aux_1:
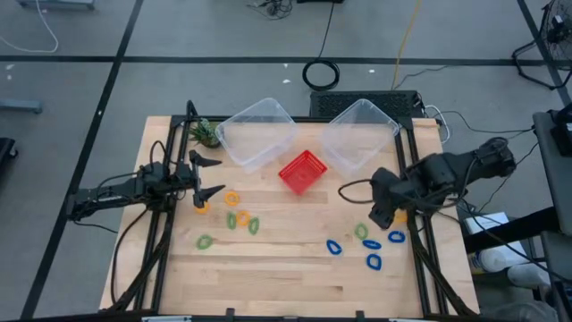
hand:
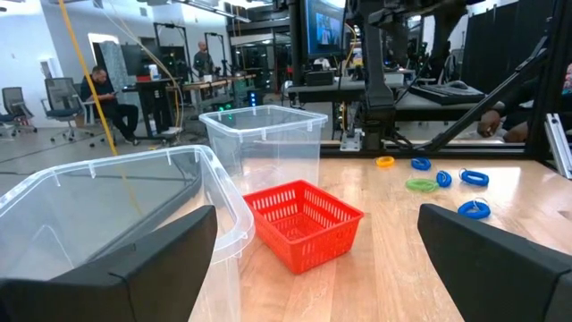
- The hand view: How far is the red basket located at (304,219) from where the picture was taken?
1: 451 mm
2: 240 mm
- 1
